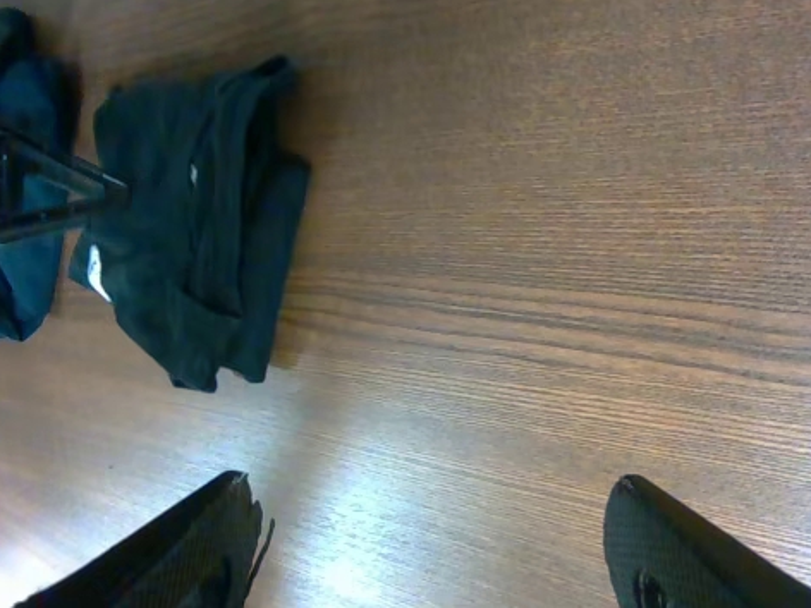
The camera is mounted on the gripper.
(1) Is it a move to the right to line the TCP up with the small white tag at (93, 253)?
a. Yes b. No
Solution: b
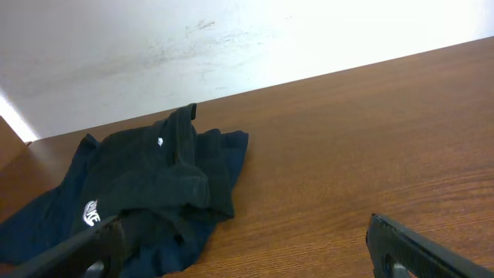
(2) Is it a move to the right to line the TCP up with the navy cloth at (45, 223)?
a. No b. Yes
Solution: a
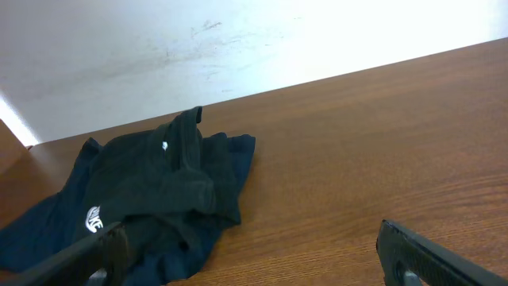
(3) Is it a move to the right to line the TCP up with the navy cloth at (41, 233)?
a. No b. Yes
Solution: a
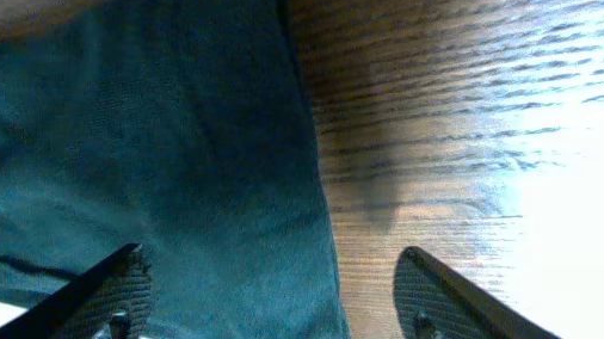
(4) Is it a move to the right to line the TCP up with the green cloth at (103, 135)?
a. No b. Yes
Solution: a
